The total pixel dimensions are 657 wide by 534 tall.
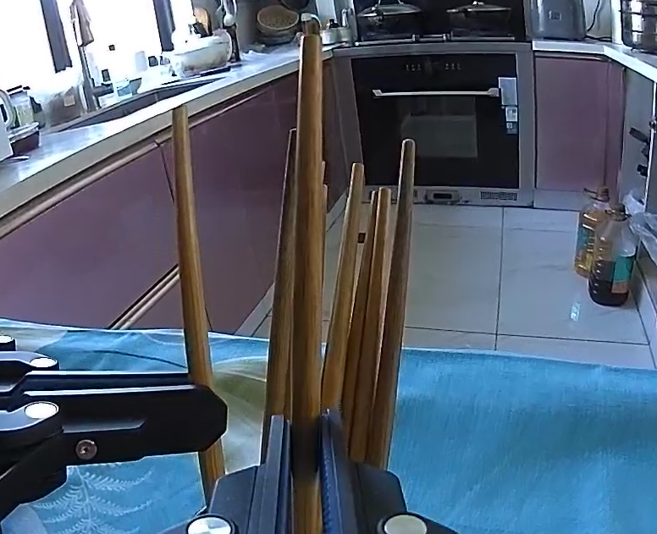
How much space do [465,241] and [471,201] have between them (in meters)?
0.39

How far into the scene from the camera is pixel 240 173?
155.6 centimetres

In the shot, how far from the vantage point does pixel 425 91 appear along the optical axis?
7.301 ft

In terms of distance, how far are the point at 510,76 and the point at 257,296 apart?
4.720 ft

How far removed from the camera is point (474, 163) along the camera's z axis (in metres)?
2.33

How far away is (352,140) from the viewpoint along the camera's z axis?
8.043ft

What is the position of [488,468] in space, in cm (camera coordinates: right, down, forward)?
(9.3, 11.4, 27.5)

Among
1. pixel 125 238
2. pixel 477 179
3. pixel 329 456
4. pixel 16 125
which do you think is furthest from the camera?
pixel 477 179

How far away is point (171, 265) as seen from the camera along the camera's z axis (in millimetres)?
1222

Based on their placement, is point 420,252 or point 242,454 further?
point 420,252

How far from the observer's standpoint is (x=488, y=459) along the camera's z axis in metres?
0.28

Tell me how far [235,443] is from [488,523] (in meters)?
0.17

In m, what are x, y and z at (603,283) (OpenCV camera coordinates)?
(0.939, 0.044, 1.603)

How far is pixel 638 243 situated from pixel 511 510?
158.0cm

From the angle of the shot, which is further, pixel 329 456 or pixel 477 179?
pixel 477 179

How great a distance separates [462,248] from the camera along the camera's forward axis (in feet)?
6.79

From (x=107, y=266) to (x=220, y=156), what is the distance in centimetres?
54.6

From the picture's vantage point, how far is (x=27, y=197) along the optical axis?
2.590 ft

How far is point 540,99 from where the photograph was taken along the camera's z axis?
207.7 centimetres

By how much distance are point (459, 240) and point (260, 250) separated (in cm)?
88.5

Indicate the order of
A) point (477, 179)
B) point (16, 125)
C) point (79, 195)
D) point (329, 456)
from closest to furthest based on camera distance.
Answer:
point (329, 456), point (79, 195), point (16, 125), point (477, 179)

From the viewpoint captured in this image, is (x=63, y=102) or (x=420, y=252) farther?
(x=420, y=252)

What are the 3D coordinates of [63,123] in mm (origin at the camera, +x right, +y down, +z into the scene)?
(-796, -448, 1393)
